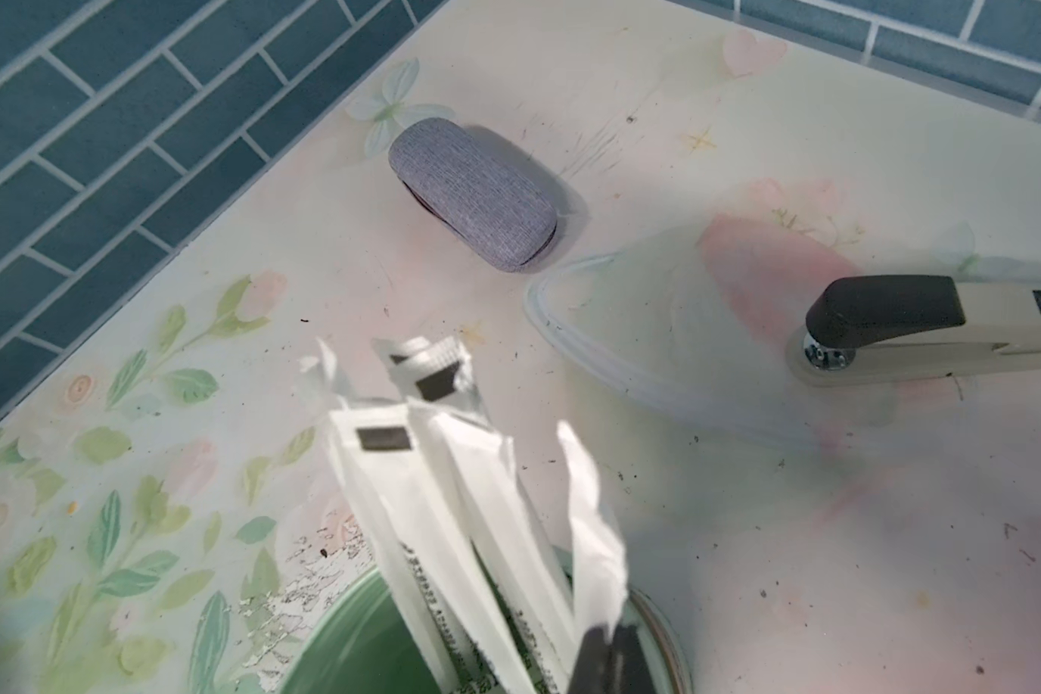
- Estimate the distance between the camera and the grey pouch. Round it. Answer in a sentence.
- Seen from the camera, the grey pouch lies at a depth of 36 cm.
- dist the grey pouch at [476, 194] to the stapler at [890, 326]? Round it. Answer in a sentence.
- The distance separating the grey pouch at [476, 194] and the stapler at [890, 326] is roughly 27 cm.
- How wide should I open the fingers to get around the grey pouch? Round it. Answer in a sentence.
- Side to side, the width of the grey pouch is about 6 cm.
